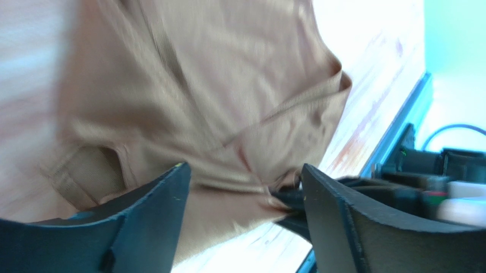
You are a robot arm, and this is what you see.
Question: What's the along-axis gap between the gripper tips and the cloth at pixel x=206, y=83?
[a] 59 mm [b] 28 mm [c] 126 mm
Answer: a

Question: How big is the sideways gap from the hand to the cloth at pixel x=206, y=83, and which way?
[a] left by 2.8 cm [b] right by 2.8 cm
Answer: a

